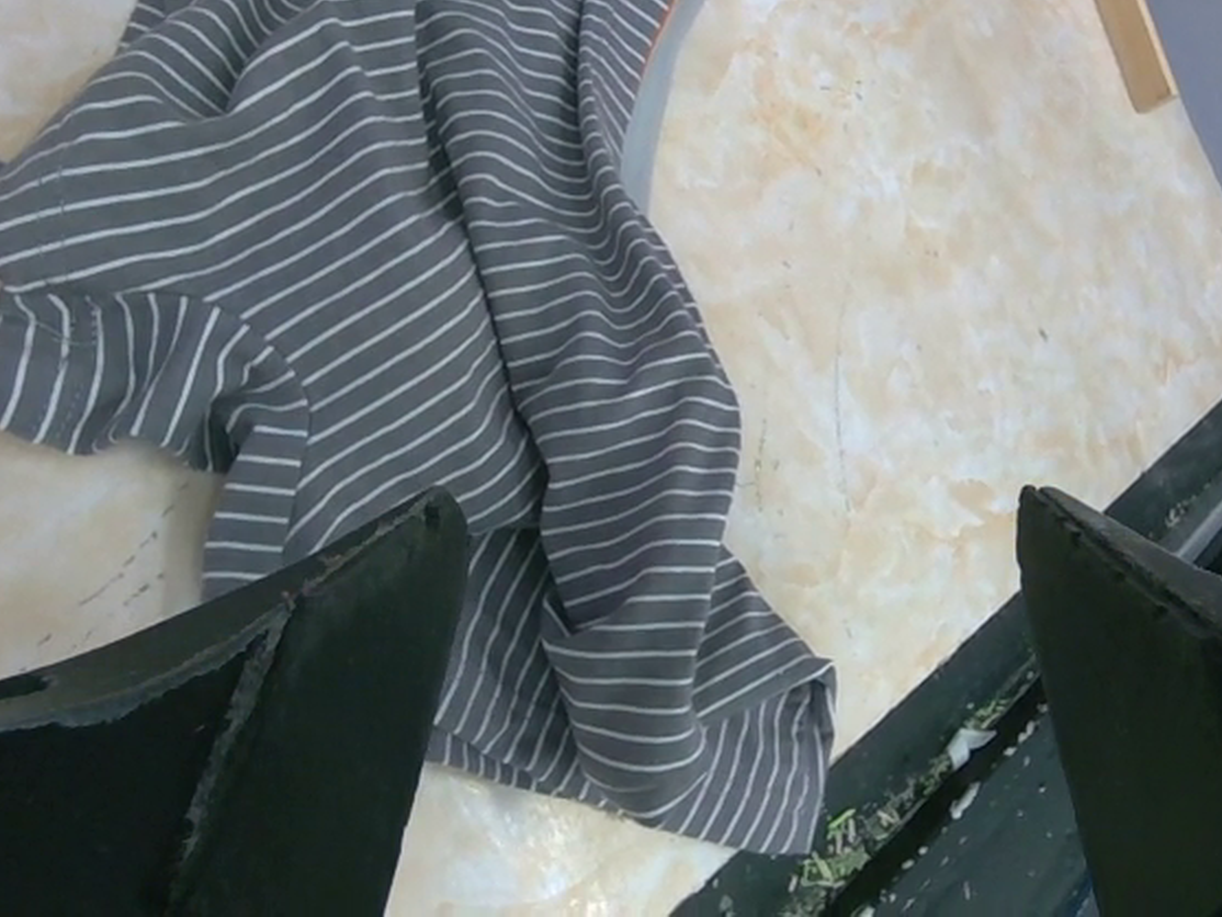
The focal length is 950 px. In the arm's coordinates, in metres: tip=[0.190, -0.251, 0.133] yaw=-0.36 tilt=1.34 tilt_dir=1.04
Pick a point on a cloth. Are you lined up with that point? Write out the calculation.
Cloth: pixel (325, 257)
Going straight down, the gripper lands at: (457, 624)
Error right in the picture ~ -0.053 m
Error up in the picture ~ 0.073 m
Picture right, in the arm's axes = (cos(yaw), sin(yaw)) = (cos(-0.36), sin(-0.36)) = (0.936, -0.352)
Picture up, in the arm's axes = (-sin(yaw), cos(yaw)) = (0.352, 0.936)
Move = error right * picture right + error up * picture up = -0.053 * (0.936, -0.352) + 0.073 * (0.352, 0.936) = (-0.024, 0.087) m
Goal = tip + move = (0.190, -0.251) + (-0.024, 0.087) = (0.166, -0.164) m
Distance to move = sqrt((-0.024)**2 + 0.087**2) = 0.090 m
Lined up (within 0.02 m)? 0.090 >= 0.02, so no
